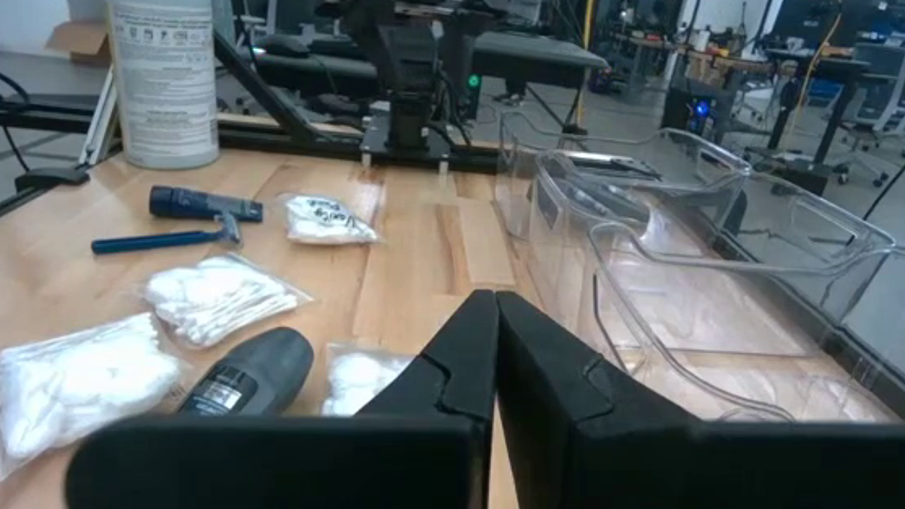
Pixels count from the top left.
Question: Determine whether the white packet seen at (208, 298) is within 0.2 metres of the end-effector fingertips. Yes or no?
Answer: no

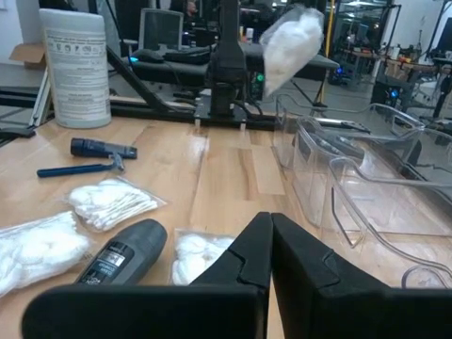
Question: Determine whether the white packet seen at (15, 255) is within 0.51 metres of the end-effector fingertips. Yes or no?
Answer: yes

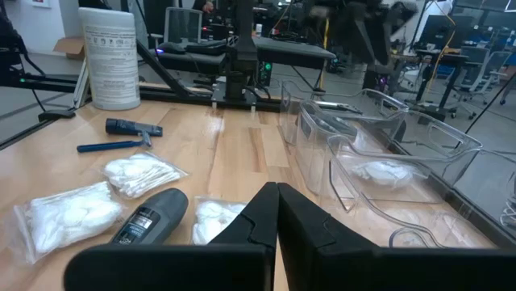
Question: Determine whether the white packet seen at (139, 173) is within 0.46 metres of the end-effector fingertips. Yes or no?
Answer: yes

